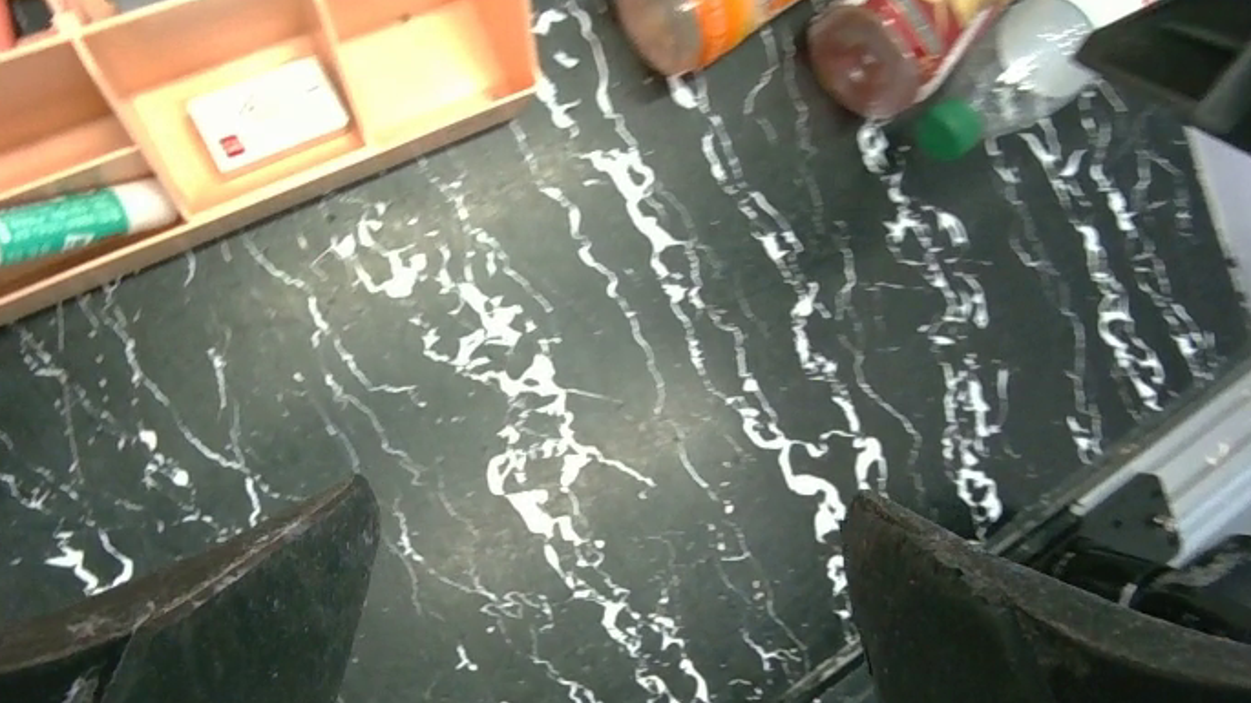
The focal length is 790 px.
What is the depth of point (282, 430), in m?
0.371
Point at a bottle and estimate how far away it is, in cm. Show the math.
Location: (1019, 77)
Edges: (1010, 8), (1088, 85)
Apparent span = sqrt((1088 - 1010)^2 + (85 - 8)^2) = 110 px
Real span ≈ 6.5 cm
Distance from the camera = focal length * real span / apparent span = 790 * 6.5 / 110 = 46.7 cm
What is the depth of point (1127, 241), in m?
0.536
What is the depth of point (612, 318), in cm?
42.1
